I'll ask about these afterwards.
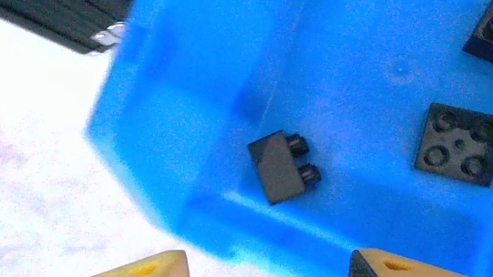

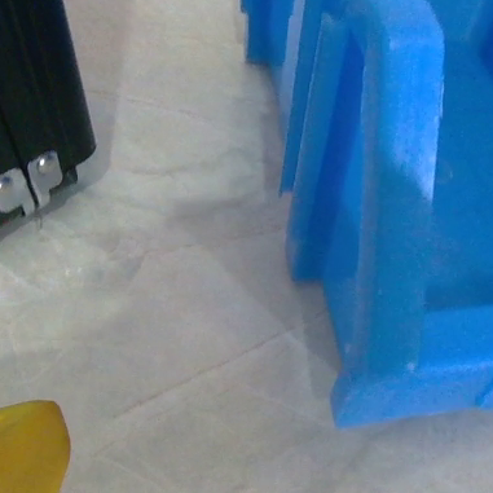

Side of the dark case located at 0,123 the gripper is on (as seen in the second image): right
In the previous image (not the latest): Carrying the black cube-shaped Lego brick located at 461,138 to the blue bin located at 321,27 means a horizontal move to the left in the frame.
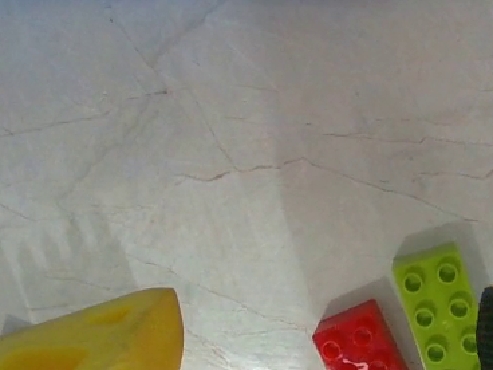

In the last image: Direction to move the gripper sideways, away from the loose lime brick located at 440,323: left.
